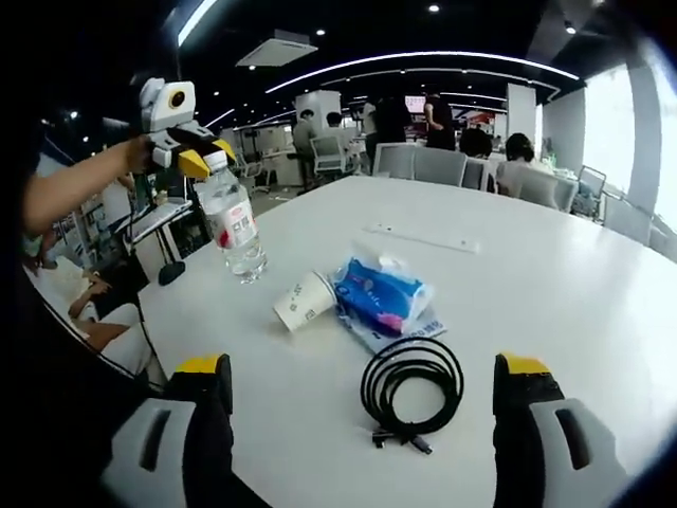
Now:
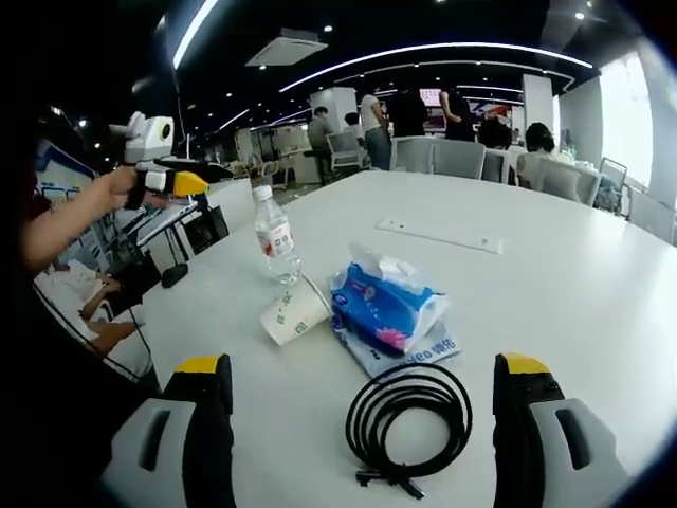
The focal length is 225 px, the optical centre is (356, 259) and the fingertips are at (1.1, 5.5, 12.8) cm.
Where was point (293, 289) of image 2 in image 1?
[303, 281]
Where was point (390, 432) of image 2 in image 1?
[396, 396]
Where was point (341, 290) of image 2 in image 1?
[342, 283]
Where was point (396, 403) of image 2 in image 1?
[399, 373]
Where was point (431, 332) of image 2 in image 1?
[422, 316]
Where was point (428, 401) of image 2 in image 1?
[426, 371]
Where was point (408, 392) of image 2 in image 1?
[409, 363]
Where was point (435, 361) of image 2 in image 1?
[428, 337]
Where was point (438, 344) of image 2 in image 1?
[429, 325]
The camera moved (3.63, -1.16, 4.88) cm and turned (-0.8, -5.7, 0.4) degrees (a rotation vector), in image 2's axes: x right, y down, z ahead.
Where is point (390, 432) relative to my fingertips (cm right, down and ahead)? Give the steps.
Match in image 1: (396, 396)
Lens distortion: too large to triangulate
Depth by eye: about 17.3 cm
Right of the camera: about 3.4 cm
Down from the camera: about 17.3 cm
From the fingertips = (right, down, depth) - fingertips = (3.4, 17.3, 17.3) - (1.1, 5.5, 12.8) = (2.3, 11.8, 4.5) cm
If I closed now, would that point be between the fingertips? no
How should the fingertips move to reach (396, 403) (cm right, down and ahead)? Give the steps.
Match in image 1: (399, 373)
Lens distortion: too large to triangulate
Depth by eye: about 19.4 cm
Right of the camera: about 4.1 cm
Down from the camera: about 14.9 cm
From the fingertips = (right, down, depth) - fingertips = (4.1, 14.9, 19.4) - (1.1, 5.5, 12.8) = (3.0, 9.4, 6.6) cm
If I closed now, would that point be between the fingertips? no
